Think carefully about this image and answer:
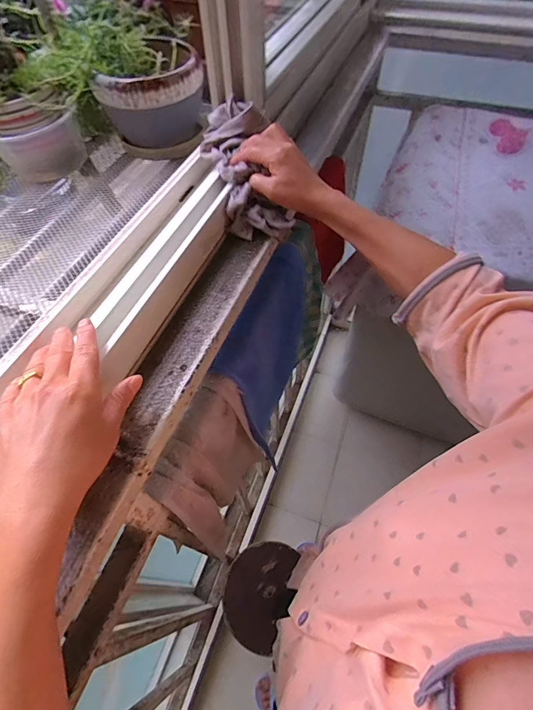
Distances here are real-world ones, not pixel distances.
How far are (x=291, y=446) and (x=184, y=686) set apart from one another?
0.764m

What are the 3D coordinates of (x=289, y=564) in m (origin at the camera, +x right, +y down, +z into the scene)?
(0.057, 0.523, 0.897)

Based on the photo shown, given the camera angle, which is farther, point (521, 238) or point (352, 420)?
point (352, 420)

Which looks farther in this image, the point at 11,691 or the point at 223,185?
the point at 223,185

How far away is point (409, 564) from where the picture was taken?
0.247 metres

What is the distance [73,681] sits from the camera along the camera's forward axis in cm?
31.8

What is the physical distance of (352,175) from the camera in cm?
111.4

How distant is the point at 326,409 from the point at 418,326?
108.4 cm

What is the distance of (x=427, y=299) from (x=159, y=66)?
0.550m

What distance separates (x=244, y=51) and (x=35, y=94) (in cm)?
32.7

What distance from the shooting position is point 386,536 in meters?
0.283

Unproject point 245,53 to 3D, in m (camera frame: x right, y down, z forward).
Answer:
(-0.024, -0.346, 0.410)

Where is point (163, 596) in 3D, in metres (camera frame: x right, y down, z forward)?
(-0.288, 0.674, 1.001)

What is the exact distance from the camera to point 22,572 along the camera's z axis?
191 mm

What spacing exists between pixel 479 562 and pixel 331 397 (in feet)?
4.133

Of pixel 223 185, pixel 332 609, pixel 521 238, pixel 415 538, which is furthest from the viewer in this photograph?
pixel 521 238

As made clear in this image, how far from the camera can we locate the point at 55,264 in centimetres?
47.5

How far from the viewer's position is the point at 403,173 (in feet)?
2.833

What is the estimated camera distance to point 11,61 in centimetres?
51.2

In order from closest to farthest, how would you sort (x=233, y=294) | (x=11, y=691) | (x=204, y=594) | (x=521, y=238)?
(x=11, y=691), (x=233, y=294), (x=521, y=238), (x=204, y=594)

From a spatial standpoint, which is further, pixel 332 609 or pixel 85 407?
pixel 332 609

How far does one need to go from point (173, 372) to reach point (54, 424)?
124 millimetres

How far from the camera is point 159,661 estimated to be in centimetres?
95.0
